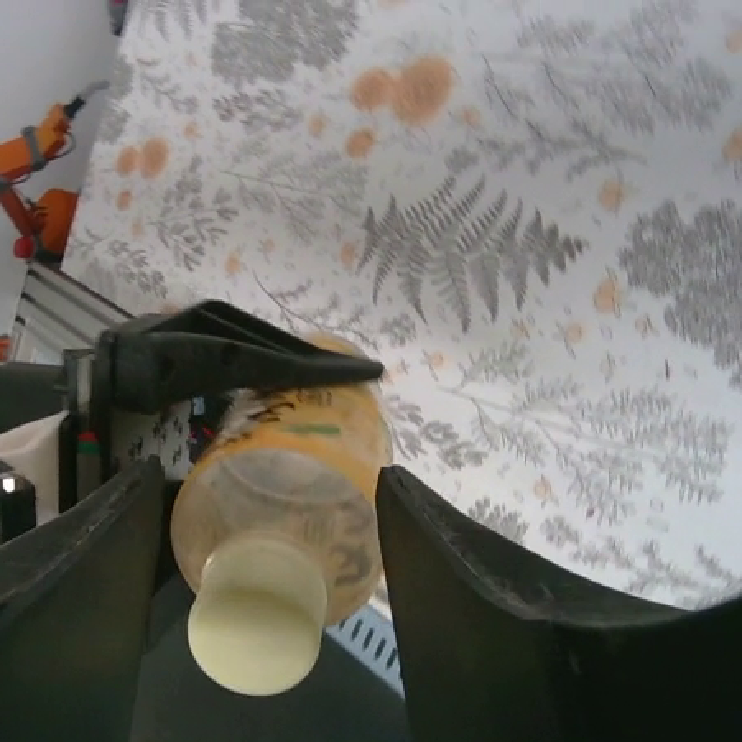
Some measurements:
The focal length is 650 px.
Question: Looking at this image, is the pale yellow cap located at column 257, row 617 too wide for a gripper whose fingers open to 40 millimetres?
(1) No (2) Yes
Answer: (1) No

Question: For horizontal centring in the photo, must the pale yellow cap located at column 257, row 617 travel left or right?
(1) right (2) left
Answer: (1) right

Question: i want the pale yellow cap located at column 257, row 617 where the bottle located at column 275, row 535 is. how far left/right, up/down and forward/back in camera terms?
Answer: right 4 millimetres; up 14 millimetres; forward 15 millimetres

